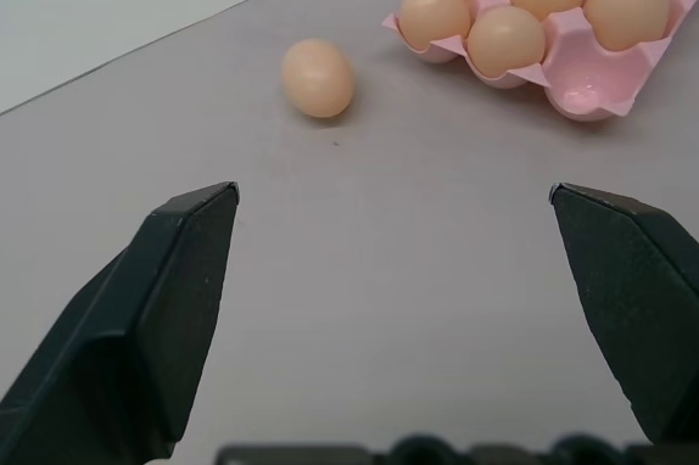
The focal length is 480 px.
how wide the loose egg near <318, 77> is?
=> The width of the loose egg near <318, 77> is 4 centimeters.
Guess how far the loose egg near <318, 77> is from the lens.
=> The distance between the lens and the loose egg near <318, 77> is 25 centimeters.
